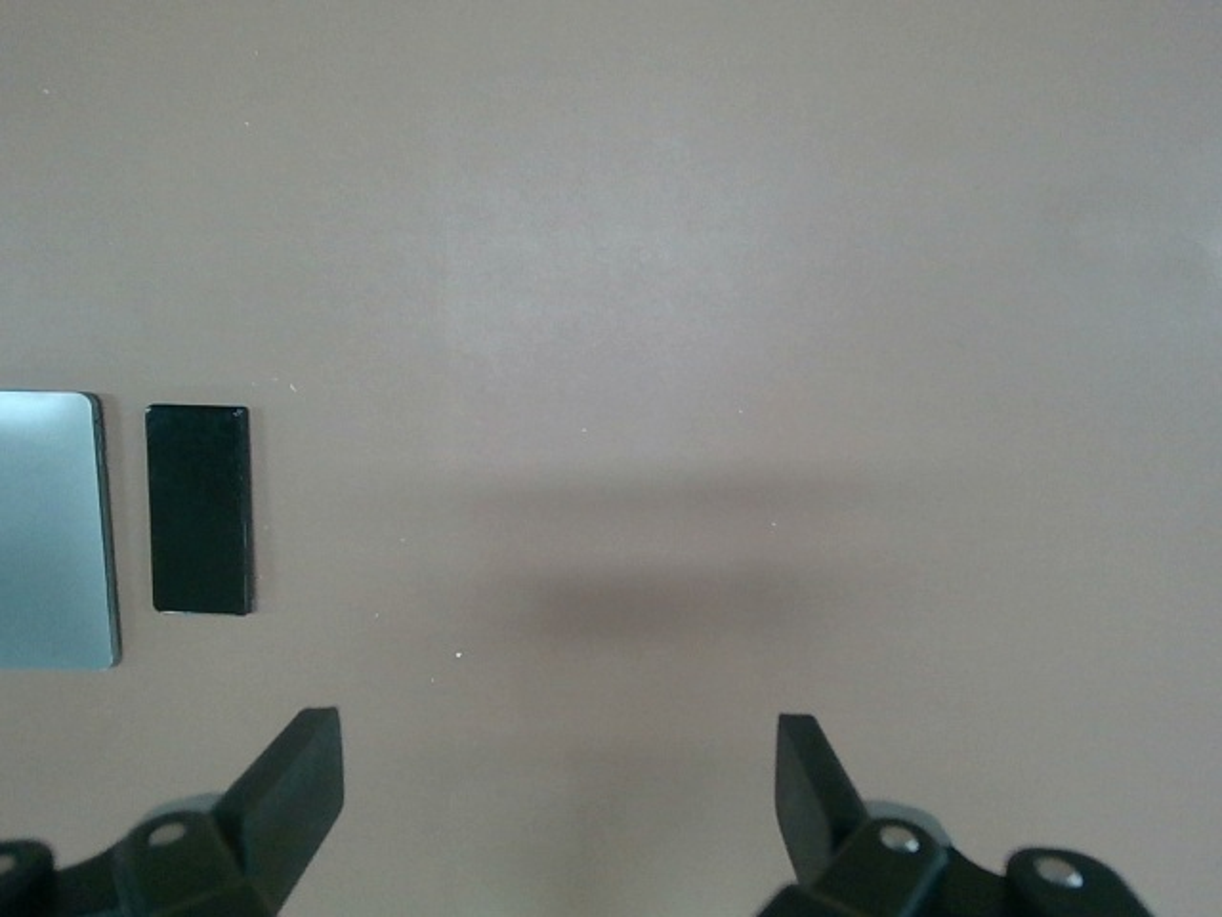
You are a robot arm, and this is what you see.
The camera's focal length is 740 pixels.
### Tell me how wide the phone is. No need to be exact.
Something like 8 cm.

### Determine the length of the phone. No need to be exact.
It comes to about 15 cm.

